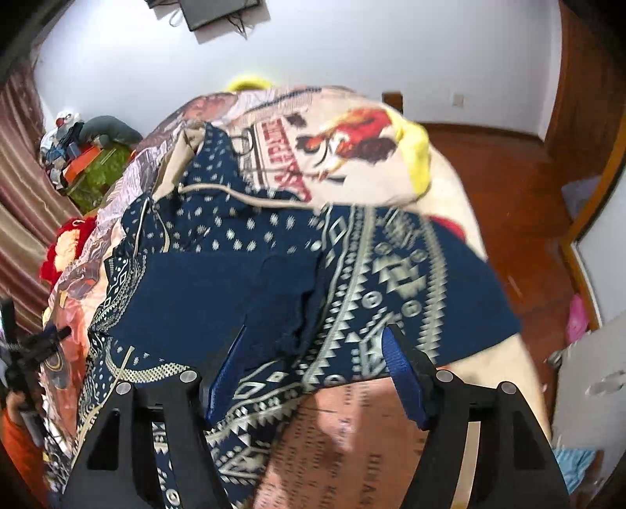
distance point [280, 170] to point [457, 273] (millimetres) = 256
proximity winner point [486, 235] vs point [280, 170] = point [280, 170]
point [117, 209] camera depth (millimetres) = 463
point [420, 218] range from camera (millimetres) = 221
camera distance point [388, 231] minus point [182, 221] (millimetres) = -85
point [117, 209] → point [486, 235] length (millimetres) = 1328
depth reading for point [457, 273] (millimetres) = 173
